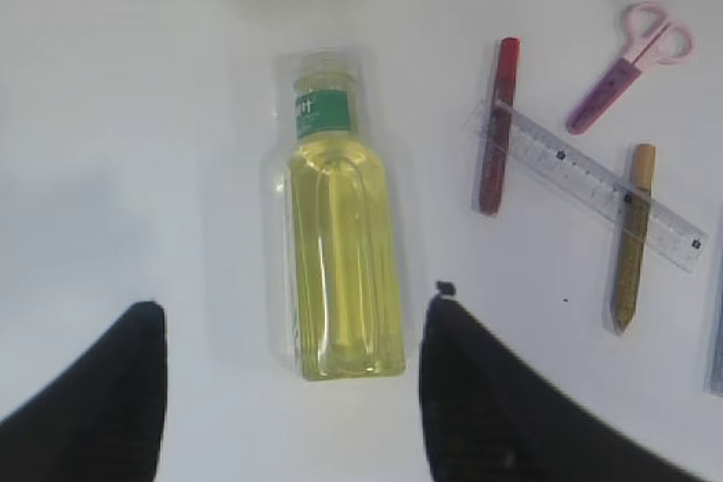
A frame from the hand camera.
Query: If I want to set a napkin beside the ruler at [604, 191] on the side facing the yellow bottle at [350, 328], which side of the ruler at [604, 191] is that in the image, left or right?
Result: left
Query: If a tool sweeps the ruler at [604, 191] rightward in the camera image, does the ruler at [604, 191] get closer to the yellow bottle at [350, 328]?
Result: no
